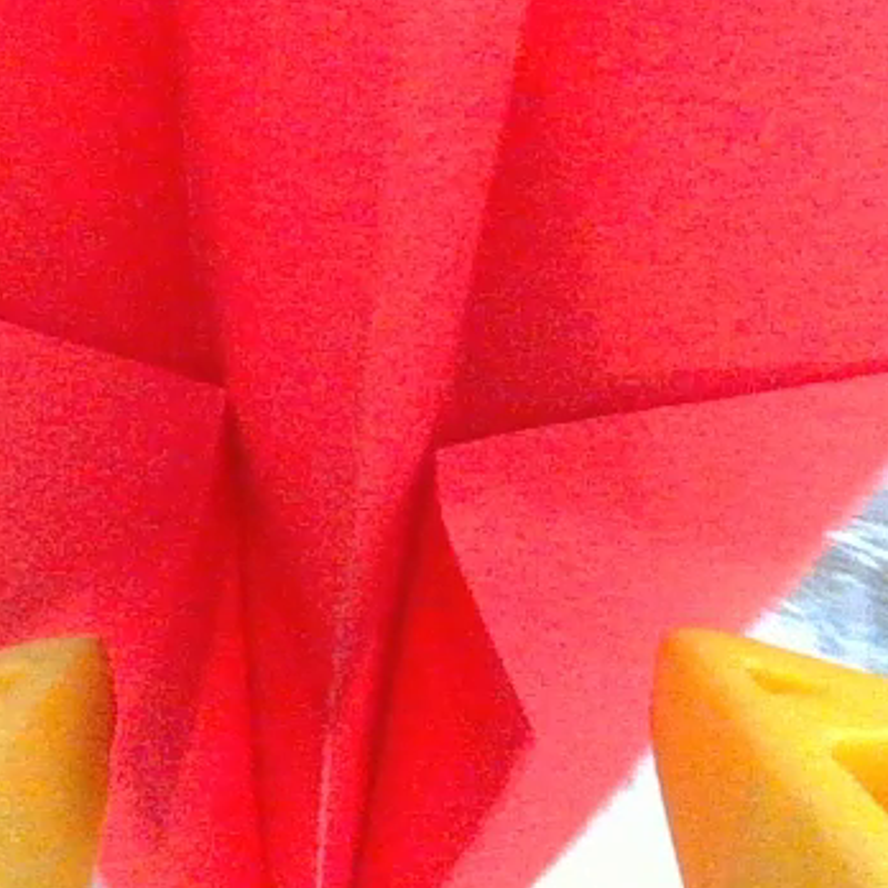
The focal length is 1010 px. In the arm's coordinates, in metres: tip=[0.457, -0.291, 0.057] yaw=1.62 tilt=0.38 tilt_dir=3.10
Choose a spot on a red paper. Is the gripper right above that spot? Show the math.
Red paper: at (519, 215)
Where the gripper would land: (375, 651)
Gap right in the image ≈ 0.016 m
Gap up in the image ≈ 0.044 m
Image right, in the arm's axes = (cos(yaw), sin(yaw)) = (cos(1.62), sin(1.62)) = (-0.049, 0.999)
Image up, in the arm's axes = (-sin(yaw), cos(yaw)) = (-0.999, -0.049)
Move = gap right × image right + gap up × image up = 0.016 × (-0.049, 0.999) + 0.044 × (-0.999, -0.049) = (-0.045, 0.014) m
New position = tip + move = (0.457, -0.291) + (-0.045, 0.014) = (0.412, -0.277) m
Length of the move = √((-0.045)² + 0.014²) = 0.047 m
Lined up (within 0.02 m)? 0.047 ≥ 0.02, so no
